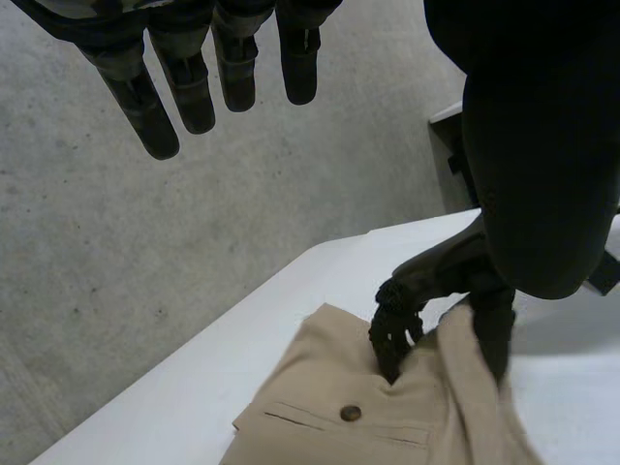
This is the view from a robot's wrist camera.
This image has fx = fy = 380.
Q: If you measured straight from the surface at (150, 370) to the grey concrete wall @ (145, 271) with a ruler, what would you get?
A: About 0.172 m
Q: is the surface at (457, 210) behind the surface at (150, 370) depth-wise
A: Yes
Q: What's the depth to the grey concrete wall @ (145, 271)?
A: About 0.679 m
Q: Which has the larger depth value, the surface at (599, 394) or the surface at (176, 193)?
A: The surface at (176, 193)
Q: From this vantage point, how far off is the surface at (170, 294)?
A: About 0.707 m
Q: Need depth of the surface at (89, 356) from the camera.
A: About 0.594 m
